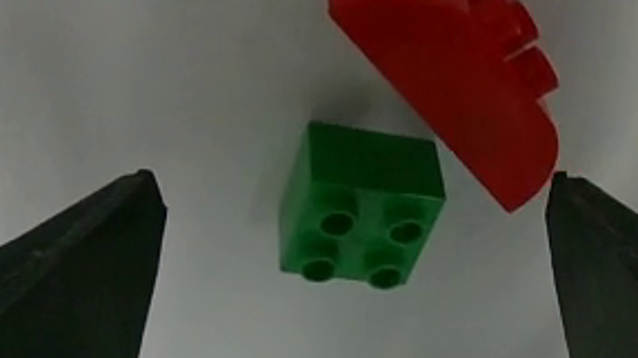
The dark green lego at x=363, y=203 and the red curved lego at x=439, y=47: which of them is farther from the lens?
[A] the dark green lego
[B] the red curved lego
A
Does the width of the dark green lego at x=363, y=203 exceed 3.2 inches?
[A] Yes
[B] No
B
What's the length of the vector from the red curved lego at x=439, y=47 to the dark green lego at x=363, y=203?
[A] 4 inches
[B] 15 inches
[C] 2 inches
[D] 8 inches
C
